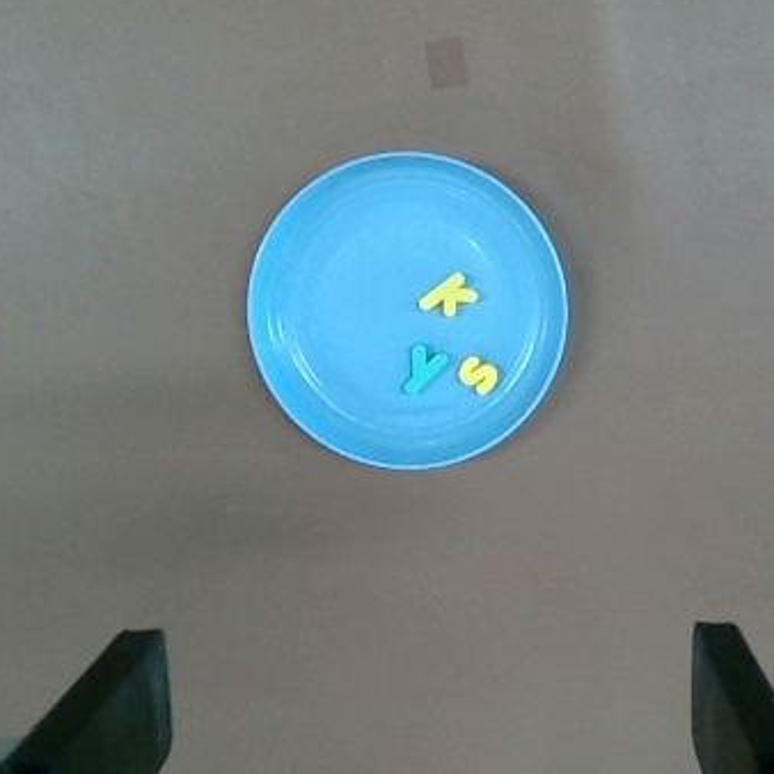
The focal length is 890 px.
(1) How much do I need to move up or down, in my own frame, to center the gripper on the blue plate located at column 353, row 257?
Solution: 59 millimetres up.
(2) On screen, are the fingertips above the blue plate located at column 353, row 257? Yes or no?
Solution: No.
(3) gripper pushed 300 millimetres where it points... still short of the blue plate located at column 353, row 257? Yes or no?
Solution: Yes.
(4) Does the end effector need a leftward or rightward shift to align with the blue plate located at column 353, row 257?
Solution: Left.
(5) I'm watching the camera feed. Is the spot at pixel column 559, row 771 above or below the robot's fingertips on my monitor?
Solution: Below.
